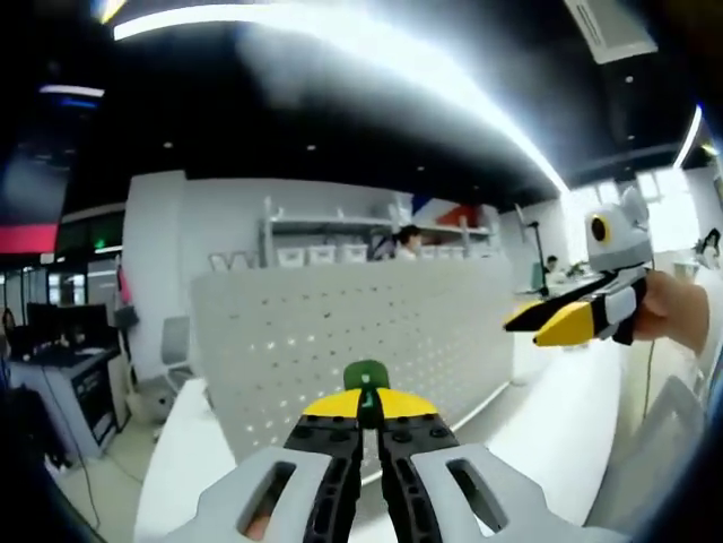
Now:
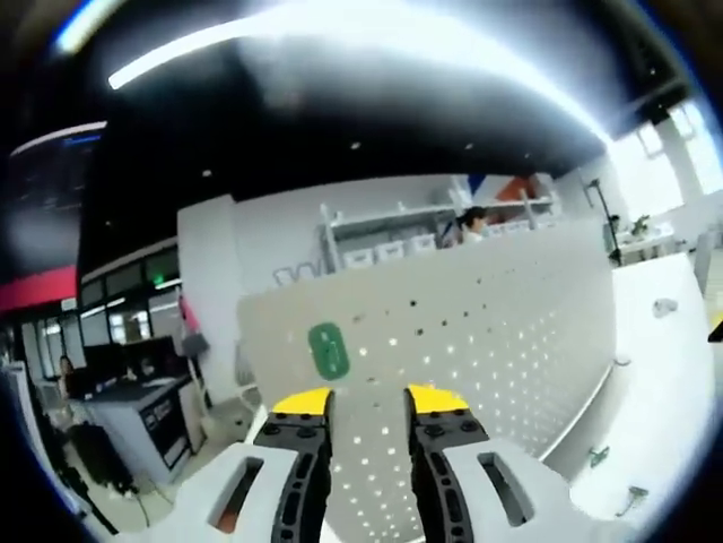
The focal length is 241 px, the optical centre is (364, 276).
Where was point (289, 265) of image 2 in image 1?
[224, 251]
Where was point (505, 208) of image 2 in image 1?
[442, 232]
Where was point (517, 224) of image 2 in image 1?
[451, 249]
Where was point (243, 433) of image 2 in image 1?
[165, 412]
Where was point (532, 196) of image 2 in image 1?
[473, 225]
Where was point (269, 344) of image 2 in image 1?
[210, 309]
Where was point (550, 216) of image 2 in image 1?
[487, 247]
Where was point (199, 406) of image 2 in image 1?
[125, 381]
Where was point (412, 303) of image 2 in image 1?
[306, 297]
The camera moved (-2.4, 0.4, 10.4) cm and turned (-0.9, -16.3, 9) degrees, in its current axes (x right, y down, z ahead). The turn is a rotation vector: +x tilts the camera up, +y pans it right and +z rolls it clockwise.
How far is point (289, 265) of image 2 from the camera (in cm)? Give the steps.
Same point in image 1: (224, 251)
Lens distortion: too large to triangulate
Depth ≈ 263.5 cm
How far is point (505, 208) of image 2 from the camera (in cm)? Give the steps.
Same point in image 1: (442, 232)
Lens distortion: too large to triangulate
Depth ≈ 291.0 cm
